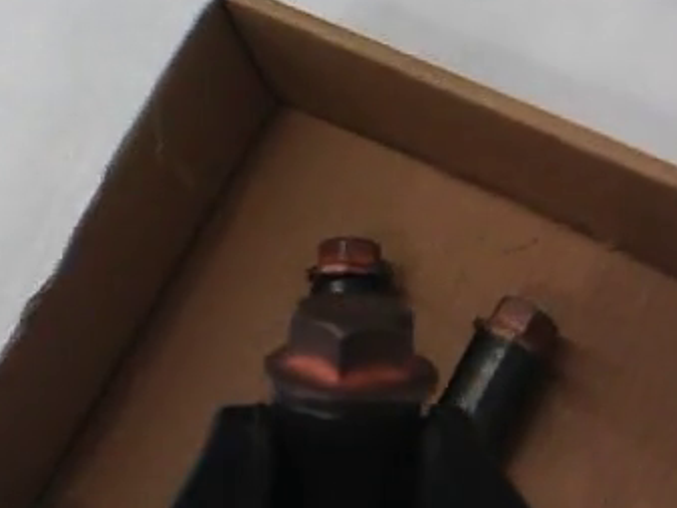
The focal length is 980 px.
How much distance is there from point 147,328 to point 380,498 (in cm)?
14.6

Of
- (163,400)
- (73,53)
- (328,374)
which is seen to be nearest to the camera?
(328,374)

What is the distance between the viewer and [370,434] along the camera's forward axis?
0.341 ft

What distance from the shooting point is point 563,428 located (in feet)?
0.69

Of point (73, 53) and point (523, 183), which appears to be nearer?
point (523, 183)

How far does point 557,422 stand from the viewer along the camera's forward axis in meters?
0.21

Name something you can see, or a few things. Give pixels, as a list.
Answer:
- open cardboard box [557,161]

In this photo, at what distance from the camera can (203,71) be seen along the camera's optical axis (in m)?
0.23

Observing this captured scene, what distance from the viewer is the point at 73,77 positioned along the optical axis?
10.39 inches

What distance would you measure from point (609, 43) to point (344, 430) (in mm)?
169

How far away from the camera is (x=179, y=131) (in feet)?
0.74

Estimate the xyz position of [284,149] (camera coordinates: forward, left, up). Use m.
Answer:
(0.250, 0.014, 0.027)

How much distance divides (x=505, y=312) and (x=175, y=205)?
0.269ft

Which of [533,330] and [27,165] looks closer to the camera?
[533,330]

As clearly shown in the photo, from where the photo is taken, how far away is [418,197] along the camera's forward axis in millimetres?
237

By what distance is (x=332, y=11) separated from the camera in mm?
256

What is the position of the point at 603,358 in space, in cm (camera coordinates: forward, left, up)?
(21.3, -5.7, -2.2)
